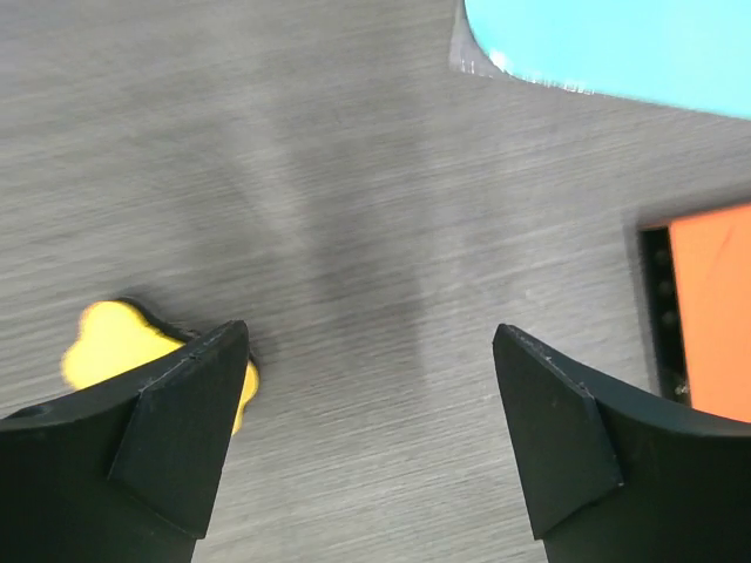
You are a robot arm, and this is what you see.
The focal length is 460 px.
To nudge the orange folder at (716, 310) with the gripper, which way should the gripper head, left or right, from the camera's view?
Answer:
right
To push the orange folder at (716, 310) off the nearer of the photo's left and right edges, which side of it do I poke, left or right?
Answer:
left
